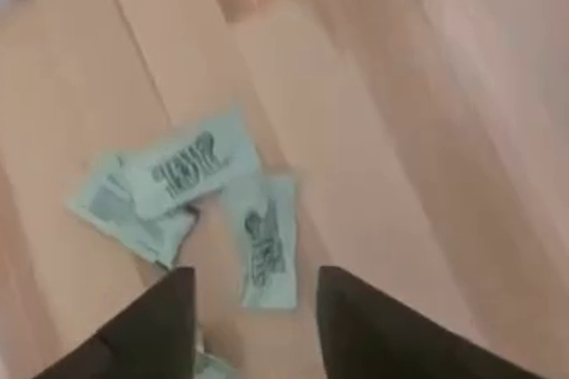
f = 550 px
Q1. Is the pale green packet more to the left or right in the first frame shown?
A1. left

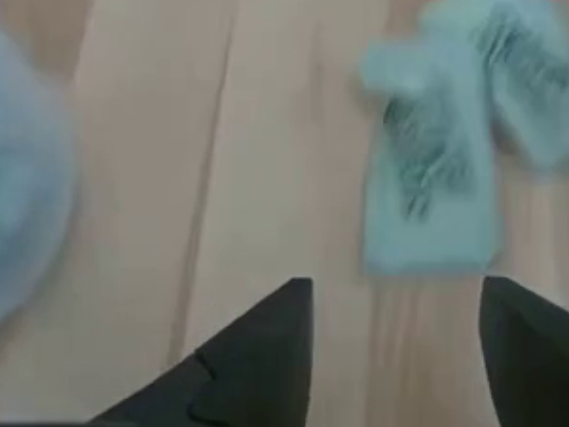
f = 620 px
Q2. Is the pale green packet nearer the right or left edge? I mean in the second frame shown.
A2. right

